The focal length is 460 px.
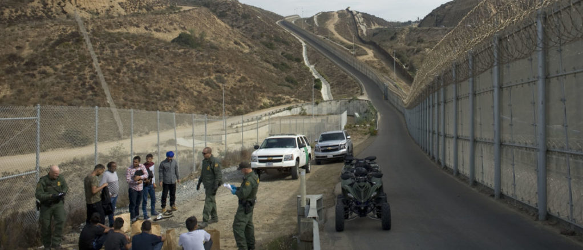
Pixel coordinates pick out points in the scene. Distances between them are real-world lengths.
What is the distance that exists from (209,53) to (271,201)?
211 feet

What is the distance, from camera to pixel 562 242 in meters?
7.52

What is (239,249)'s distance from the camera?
866cm

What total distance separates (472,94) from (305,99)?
64.2 m

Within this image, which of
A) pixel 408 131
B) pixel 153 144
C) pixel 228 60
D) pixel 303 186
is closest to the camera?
pixel 303 186

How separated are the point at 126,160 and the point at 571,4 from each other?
520 inches

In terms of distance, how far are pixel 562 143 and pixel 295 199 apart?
8313 mm

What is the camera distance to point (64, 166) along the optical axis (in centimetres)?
1222

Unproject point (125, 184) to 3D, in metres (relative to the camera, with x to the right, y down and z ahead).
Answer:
(-5.20, 1.85, 14.27)

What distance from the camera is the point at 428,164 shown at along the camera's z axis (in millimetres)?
21219

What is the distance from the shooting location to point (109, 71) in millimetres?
54906

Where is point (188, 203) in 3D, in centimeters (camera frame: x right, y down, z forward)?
(-320, 244, 1420)

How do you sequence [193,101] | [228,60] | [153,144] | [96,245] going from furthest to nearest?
[228,60] → [193,101] → [153,144] → [96,245]

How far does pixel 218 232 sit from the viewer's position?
8.60m

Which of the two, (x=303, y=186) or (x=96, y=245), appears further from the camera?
(x=303, y=186)

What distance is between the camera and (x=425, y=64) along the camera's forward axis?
69.1 feet

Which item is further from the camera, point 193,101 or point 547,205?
point 193,101

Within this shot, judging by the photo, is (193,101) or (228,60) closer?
(193,101)

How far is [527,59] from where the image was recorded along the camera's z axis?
31.9 ft

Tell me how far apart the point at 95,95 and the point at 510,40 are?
45.1 m

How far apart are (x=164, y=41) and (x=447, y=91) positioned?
6463 centimetres

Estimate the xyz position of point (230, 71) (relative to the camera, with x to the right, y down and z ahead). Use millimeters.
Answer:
(-9726, -8460, 72375)

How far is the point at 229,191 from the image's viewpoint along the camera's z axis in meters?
16.6
